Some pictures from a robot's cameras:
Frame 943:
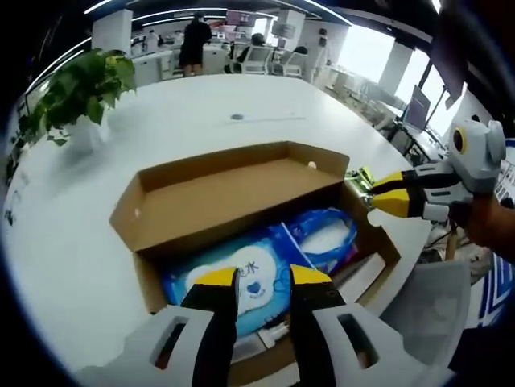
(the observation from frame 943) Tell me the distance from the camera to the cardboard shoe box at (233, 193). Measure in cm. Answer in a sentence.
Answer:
The distance from the camera to the cardboard shoe box at (233, 193) comes out to 22.2 centimetres.
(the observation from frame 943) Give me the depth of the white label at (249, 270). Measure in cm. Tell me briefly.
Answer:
The depth of the white label at (249, 270) is 18.0 centimetres.
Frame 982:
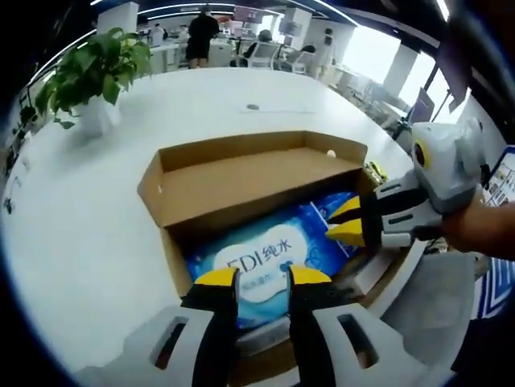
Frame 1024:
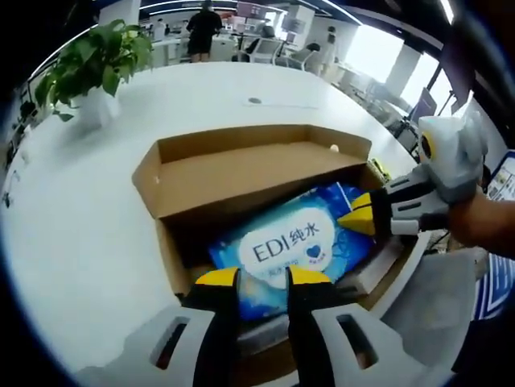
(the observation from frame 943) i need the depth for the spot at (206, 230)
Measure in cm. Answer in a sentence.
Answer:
The spot at (206, 230) appears at a camera distance of 15.9 centimetres.
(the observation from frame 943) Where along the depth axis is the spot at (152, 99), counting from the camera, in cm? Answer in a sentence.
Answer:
The picture puts the spot at (152, 99) at a depth of 50.7 centimetres.
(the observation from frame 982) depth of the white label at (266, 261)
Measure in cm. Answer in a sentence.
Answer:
The white label at (266, 261) has a depth from the camera of 17.5 centimetres.
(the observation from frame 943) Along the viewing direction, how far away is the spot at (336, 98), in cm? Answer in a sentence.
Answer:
The z-distance from the camera to the spot at (336, 98) is 367.8 centimetres.
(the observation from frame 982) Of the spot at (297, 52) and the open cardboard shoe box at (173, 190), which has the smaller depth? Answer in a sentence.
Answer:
Comparing how far the spot at (297, 52) and the open cardboard shoe box at (173, 190) are from the camera, the nearer is the open cardboard shoe box at (173, 190).
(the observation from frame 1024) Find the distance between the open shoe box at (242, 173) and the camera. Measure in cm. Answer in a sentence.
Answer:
In camera coordinates, the open shoe box at (242, 173) has a depth of 19.1 centimetres.
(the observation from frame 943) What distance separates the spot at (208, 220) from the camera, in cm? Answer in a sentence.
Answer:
The z-distance from the camera to the spot at (208, 220) is 16.9 centimetres.
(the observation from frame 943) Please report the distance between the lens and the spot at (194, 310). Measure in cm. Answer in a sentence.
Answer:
The distance between the lens and the spot at (194, 310) is 5.2 centimetres.
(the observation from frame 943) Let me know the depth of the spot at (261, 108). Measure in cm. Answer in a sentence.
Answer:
The distance between the lens and the spot at (261, 108) is 54.3 centimetres.
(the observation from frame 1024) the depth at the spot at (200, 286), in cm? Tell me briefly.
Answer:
The depth of the spot at (200, 286) is 7.0 centimetres.
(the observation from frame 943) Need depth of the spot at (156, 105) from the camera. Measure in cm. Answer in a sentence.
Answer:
From where the picture was taken, the spot at (156, 105) is about 47.5 centimetres away.
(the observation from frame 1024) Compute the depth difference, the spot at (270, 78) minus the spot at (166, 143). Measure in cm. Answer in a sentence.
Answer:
The depth gap between the spot at (166, 143) and the farther spot at (270, 78) is 42.7 centimetres.
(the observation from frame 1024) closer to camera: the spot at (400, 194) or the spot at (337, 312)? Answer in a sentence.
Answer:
Of the spot at (337, 312) and the spot at (400, 194), the one nearer the lens is the spot at (337, 312).
